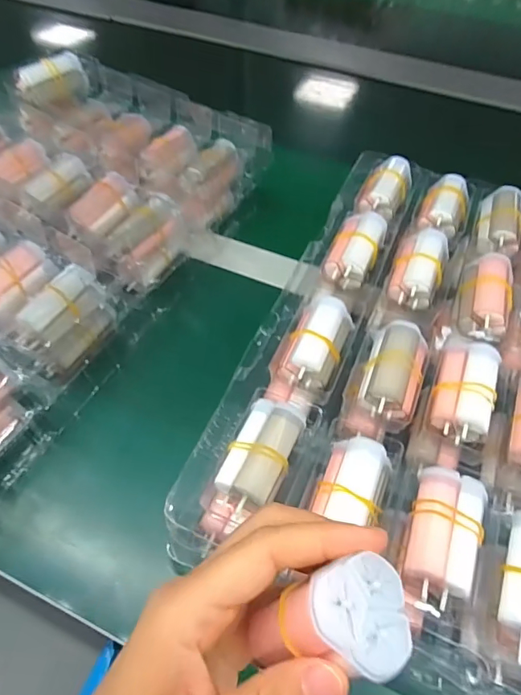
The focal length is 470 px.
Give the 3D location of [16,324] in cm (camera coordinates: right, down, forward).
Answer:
(-16.7, -1.6, 31.9)

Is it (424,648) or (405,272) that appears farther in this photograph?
(405,272)

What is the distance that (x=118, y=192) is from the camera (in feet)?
1.329

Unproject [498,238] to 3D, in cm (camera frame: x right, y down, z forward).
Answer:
(19.9, -9.1, 38.9)

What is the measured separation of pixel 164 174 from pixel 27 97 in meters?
0.155

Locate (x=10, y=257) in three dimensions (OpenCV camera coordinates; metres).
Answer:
(-0.186, -0.067, 0.346)

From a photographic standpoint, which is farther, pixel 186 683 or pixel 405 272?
pixel 405 272

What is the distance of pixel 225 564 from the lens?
0.163 m

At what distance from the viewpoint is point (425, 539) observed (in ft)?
0.796

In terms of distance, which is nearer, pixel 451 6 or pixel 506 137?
pixel 506 137

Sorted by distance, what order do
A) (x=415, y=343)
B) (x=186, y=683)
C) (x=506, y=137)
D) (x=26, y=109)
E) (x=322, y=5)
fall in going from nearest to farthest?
(x=186, y=683) < (x=415, y=343) < (x=26, y=109) < (x=506, y=137) < (x=322, y=5)

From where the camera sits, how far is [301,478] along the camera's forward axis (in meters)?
0.309

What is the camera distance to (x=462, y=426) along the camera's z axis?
287 mm

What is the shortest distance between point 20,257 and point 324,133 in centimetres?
120.5

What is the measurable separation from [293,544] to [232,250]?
334 millimetres

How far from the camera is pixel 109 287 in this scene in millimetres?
359

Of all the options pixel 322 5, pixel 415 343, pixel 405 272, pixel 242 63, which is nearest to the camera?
pixel 415 343

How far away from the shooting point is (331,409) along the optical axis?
0.321 meters

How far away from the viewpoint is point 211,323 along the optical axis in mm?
452

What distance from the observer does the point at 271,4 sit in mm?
1069

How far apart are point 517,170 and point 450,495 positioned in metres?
0.743

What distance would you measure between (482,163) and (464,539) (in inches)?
30.17

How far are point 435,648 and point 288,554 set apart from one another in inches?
5.69
